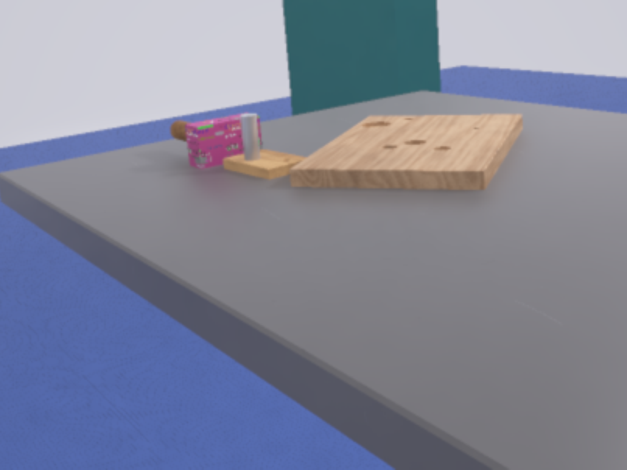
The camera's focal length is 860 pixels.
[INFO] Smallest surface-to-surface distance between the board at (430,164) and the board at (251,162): 0.004 m
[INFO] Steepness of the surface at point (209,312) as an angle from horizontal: 89 degrees
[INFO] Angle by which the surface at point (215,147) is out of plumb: 0 degrees
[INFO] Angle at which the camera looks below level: 18 degrees
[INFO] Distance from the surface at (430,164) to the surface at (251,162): 0.158 m
